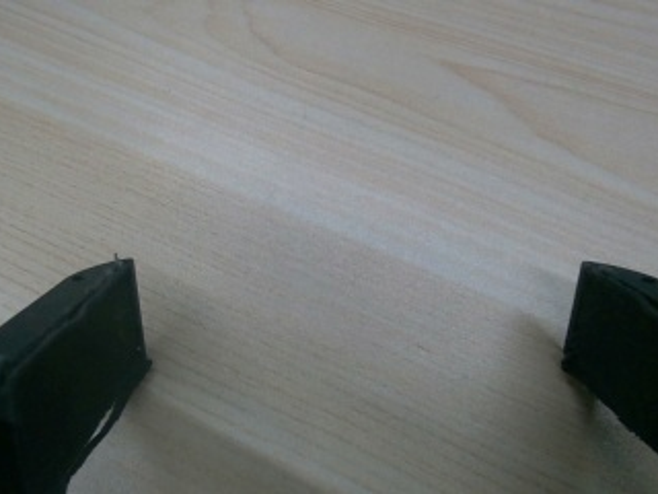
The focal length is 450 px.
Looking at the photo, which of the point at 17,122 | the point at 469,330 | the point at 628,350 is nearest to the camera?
the point at 628,350

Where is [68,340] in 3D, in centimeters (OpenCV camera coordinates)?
(-3.7, 1.3, 6.2)

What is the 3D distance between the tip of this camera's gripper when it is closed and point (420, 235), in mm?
20

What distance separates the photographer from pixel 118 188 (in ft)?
0.384

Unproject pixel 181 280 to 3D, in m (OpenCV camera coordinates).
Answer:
(-0.035, 0.008, 0.106)

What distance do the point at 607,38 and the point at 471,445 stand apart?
0.450 feet

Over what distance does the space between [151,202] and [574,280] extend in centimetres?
10.7

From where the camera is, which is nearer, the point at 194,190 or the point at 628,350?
the point at 628,350

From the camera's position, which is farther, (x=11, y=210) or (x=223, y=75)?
(x=223, y=75)

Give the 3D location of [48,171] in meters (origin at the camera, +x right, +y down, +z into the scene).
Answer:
(-0.077, -0.020, 0.119)

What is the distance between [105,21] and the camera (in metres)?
0.146

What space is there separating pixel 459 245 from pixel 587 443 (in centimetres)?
4.9

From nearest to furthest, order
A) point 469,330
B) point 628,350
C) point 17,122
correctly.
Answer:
point 628,350, point 469,330, point 17,122

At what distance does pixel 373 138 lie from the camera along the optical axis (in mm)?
127

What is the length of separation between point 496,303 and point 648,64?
101mm

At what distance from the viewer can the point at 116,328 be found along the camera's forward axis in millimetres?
74

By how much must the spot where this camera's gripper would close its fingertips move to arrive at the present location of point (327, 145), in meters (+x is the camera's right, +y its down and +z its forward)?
(-0.005, -0.035, 0.013)

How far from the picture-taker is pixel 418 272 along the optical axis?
4.28 inches

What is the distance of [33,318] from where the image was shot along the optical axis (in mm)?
61

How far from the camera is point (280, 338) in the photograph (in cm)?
10.1

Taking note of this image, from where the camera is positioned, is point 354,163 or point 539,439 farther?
point 354,163

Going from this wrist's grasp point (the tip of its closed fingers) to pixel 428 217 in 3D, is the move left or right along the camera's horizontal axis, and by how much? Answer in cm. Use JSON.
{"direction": "right", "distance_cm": 2.1}

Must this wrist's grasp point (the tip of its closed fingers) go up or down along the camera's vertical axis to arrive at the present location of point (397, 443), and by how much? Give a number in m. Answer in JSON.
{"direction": "down", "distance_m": 0.034}

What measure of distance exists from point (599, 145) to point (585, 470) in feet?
0.282

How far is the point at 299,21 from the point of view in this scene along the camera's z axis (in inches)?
5.84

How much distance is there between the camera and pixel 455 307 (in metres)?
0.105
